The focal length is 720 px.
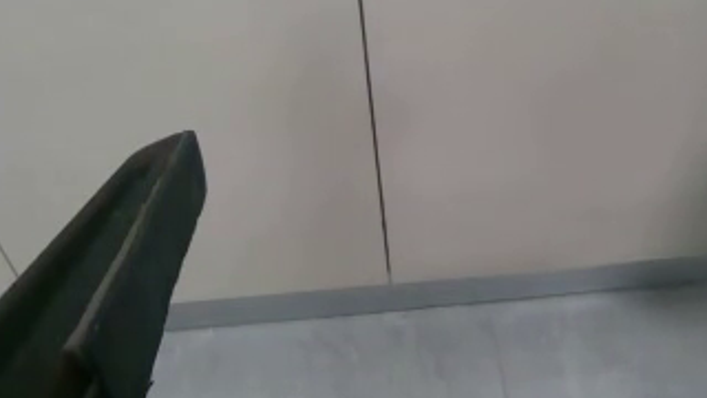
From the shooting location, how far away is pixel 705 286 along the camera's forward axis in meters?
0.933

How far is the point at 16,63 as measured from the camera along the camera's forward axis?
2.096 ft

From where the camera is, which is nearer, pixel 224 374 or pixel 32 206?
pixel 32 206

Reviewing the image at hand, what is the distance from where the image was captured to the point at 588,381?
866 millimetres

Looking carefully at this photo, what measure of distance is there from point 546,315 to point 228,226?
438 mm

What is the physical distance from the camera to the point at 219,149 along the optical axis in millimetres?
713

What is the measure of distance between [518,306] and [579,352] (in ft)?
0.337

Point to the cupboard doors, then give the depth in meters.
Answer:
(378, 1), 0.610 meters

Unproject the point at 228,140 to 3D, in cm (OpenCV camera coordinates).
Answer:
(-11.8, -5.7, 70.6)

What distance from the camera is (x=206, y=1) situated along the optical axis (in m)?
0.606

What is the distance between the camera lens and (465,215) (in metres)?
0.793

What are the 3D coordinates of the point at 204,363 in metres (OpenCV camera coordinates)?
(-0.189, 0.212, 0.947)

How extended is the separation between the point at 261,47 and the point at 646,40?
35.3 cm

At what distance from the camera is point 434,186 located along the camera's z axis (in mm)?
759

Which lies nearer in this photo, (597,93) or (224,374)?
(597,93)

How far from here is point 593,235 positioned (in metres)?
0.824

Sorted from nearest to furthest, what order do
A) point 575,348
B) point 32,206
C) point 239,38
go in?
point 239,38 → point 32,206 → point 575,348

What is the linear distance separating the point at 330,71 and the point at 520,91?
0.183 metres
